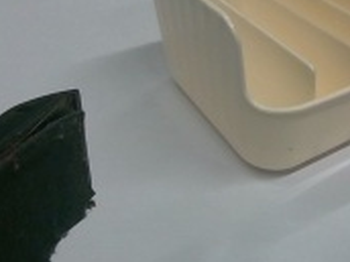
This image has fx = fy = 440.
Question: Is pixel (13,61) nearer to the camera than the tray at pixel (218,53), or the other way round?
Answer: The tray at pixel (218,53).

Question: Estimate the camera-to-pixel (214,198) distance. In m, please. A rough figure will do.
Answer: 0.23 m.

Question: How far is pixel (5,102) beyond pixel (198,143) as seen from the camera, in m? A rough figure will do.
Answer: 0.05 m.

